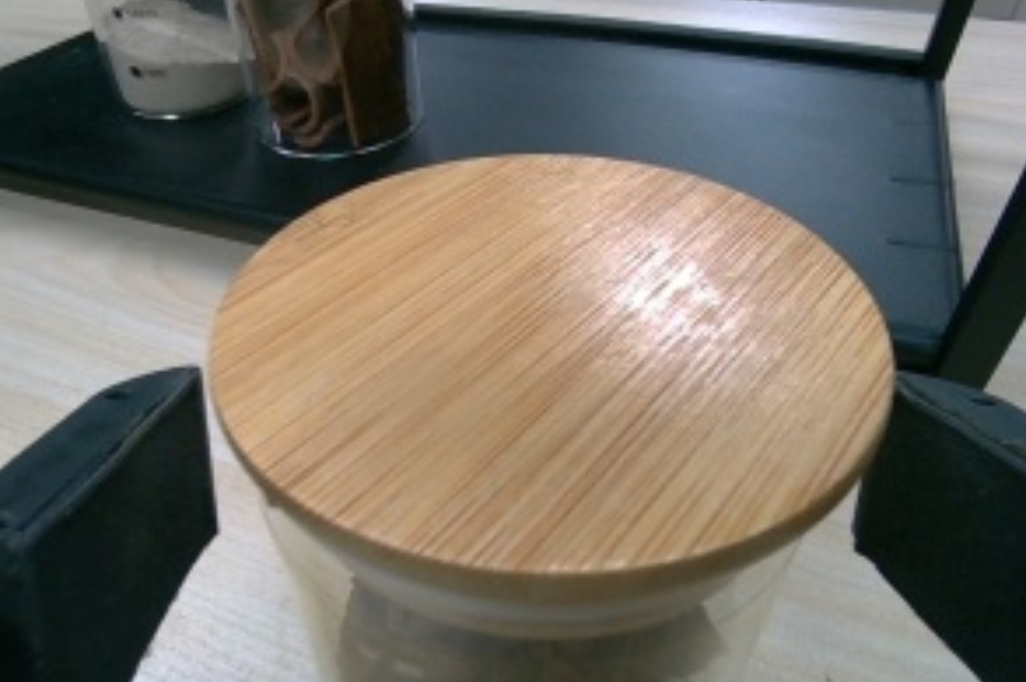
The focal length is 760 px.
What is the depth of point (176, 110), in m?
0.300
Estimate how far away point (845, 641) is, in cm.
13.9
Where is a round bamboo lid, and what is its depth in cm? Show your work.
Position in the image: (551, 368)
Endpoints: (211, 379), (891, 379)
Size in the image = 891 − 211 = 680 px
Physical size ≈ 6.2 cm
Depth = focal length × physical size / size in the image = 760 × 6.2 / 680 = 6.9 cm
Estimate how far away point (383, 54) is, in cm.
25.8
